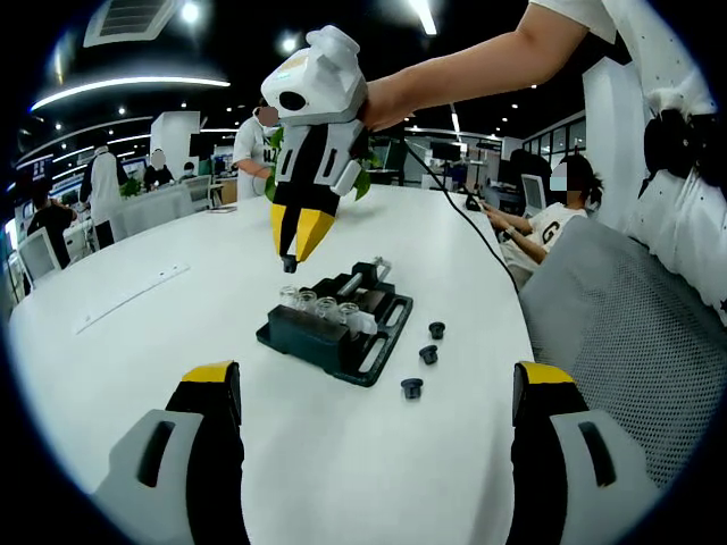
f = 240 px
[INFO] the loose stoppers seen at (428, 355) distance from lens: 220 mm
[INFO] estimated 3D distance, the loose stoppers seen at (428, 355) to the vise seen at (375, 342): 61 mm
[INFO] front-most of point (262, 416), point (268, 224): Point (262, 416)
